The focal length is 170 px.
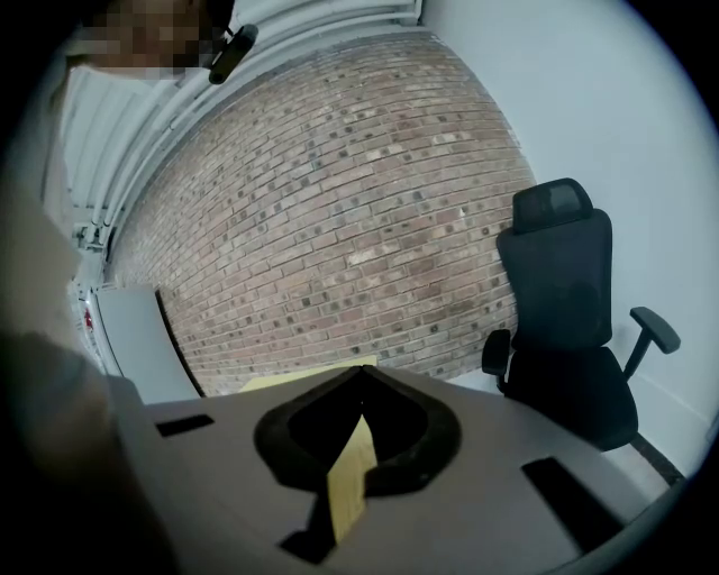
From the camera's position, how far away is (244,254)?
2.513 ft

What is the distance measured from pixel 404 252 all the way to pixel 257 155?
2.957ft

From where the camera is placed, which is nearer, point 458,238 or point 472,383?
point 458,238

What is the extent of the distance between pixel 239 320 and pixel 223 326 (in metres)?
0.167

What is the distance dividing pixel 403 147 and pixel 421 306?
2.343ft

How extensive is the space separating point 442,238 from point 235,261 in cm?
102.1

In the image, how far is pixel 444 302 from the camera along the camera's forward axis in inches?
27.97

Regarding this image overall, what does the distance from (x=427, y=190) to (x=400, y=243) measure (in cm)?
26.1

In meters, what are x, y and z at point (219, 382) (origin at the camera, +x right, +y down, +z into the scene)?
(-1.064, 0.761, 0.938)

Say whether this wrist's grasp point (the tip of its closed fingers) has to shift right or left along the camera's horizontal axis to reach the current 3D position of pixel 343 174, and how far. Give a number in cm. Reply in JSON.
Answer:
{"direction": "left", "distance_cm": 7.2}

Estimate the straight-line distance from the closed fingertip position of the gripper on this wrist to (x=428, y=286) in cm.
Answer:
67.2

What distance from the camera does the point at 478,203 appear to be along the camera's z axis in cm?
63.2

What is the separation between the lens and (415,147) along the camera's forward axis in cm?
62.1

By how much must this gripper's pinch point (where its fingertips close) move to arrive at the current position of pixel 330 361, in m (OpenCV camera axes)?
(-0.147, 0.352, 0.699)

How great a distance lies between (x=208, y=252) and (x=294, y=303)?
0.641 metres

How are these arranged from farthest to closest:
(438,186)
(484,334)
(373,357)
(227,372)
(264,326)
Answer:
(227,372)
(264,326)
(484,334)
(438,186)
(373,357)

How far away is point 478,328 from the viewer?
0.711 m

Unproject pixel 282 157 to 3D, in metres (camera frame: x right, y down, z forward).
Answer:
(-0.385, -0.605, 0.677)

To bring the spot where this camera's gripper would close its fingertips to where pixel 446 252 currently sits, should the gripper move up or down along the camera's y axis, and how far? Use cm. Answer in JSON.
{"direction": "up", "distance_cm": 17.9}

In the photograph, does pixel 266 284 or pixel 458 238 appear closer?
pixel 458 238

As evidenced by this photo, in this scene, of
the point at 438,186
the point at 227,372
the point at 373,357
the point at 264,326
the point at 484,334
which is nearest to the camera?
the point at 373,357

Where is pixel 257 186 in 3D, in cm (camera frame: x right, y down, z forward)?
(-51.9, -47.4, 70.9)

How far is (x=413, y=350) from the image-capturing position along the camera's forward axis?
29.77 inches

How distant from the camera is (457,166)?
2.019 feet

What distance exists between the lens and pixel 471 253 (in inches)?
26.31

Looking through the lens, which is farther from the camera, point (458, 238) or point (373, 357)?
point (458, 238)

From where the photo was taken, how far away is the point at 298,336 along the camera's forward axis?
31.56 inches
